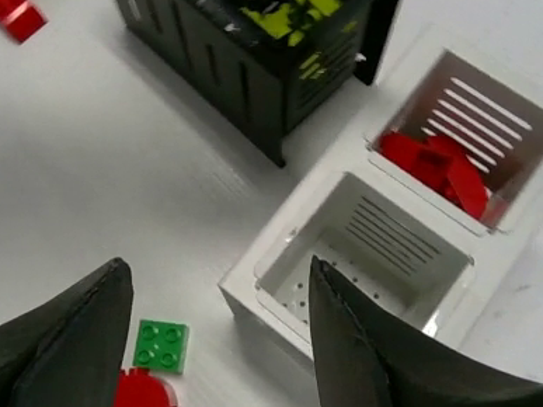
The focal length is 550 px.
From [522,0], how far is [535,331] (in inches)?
10.80

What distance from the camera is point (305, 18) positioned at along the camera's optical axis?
37.9 centimetres

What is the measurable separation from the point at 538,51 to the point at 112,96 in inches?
13.68

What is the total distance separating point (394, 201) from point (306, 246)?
87 millimetres

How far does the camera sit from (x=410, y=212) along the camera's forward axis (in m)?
0.275

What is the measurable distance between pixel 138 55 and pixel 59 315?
392 millimetres

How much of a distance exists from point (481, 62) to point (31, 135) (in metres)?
0.335

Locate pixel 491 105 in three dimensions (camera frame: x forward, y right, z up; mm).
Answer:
(315, 123, 55)

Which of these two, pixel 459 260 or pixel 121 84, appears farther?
pixel 121 84

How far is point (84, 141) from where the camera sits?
0.432 metres

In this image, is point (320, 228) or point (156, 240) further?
point (156, 240)

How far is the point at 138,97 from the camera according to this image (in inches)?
17.49

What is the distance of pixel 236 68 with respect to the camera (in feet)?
1.113

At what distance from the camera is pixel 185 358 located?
0.378m

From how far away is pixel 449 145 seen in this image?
35.2 centimetres

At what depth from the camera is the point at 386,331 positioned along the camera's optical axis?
9.6cm

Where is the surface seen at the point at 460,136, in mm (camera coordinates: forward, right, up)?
(355, 120, 42)

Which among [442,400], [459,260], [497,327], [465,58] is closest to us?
[442,400]

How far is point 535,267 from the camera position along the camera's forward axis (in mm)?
399

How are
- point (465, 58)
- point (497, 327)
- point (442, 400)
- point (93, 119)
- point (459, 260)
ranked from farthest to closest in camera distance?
point (93, 119)
point (497, 327)
point (465, 58)
point (459, 260)
point (442, 400)

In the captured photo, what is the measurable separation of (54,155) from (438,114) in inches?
11.35

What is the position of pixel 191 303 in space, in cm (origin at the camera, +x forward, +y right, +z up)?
(39.1, -5.8, -7.2)

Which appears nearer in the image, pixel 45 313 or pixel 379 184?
pixel 45 313
